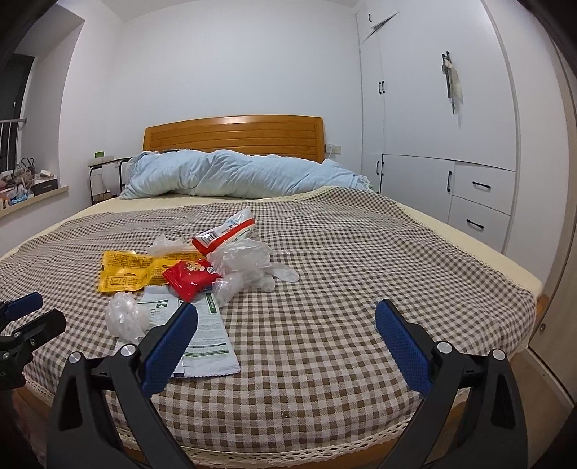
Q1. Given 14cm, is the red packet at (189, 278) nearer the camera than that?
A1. no

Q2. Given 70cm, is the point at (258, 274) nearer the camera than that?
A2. yes

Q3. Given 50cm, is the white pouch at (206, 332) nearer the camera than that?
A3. yes

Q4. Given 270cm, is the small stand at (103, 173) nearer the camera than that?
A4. yes

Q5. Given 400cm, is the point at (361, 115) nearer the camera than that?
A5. yes

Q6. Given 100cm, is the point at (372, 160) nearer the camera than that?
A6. no

